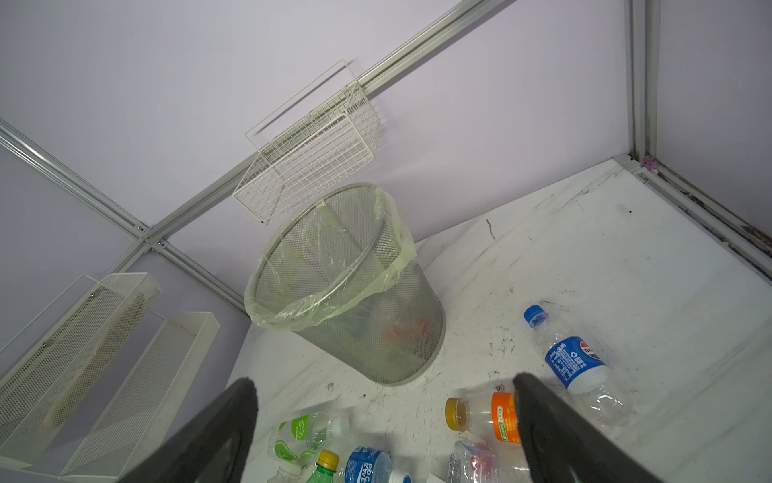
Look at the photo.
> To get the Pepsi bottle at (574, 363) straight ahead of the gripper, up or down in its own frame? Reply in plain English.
You'd move down.
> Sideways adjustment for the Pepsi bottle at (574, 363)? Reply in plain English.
Around 24.4cm right.
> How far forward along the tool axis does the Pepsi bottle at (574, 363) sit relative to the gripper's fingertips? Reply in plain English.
Still 17.0cm.
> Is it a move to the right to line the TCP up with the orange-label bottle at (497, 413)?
Yes
